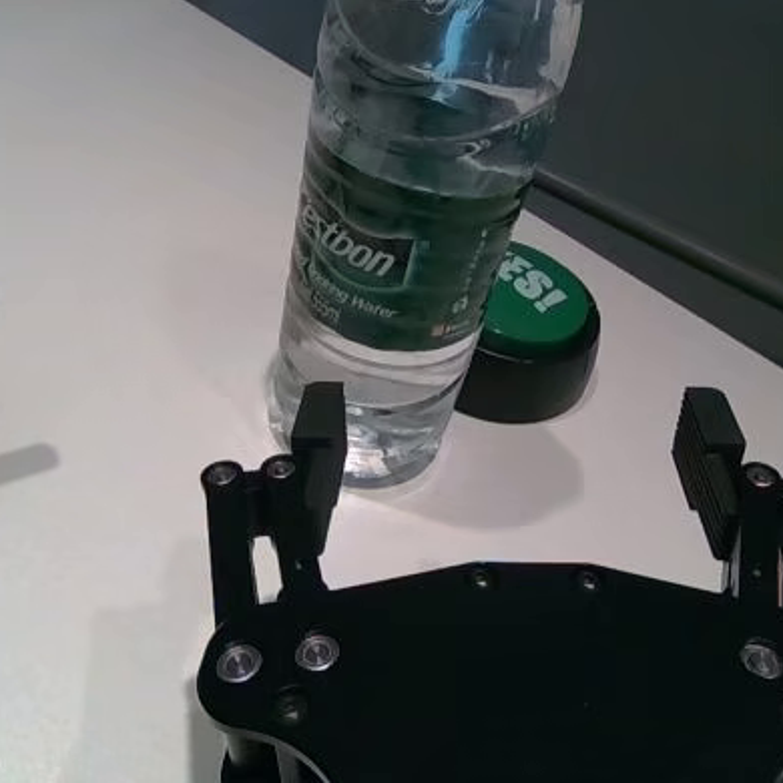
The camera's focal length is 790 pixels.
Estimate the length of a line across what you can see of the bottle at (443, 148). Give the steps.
Real size ~ 5.5 cm
Edge pixels: (312, 116), (532, 171)
Size in the image = sqrt((532 - 312)**2 + (171 - 116)**2) = 227 px
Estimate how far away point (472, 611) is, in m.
0.108
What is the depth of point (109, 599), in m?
0.215
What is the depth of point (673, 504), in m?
0.295
